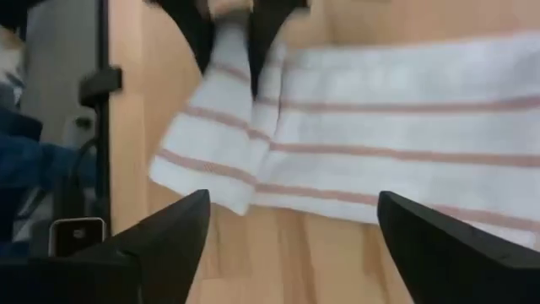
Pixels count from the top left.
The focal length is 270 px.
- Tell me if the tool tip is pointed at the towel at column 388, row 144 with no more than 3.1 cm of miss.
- nope
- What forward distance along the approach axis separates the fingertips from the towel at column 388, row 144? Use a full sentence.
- Moving straight along its axis, the tool tip reaches the level of the towel at column 388, row 144 after 7.8 cm.
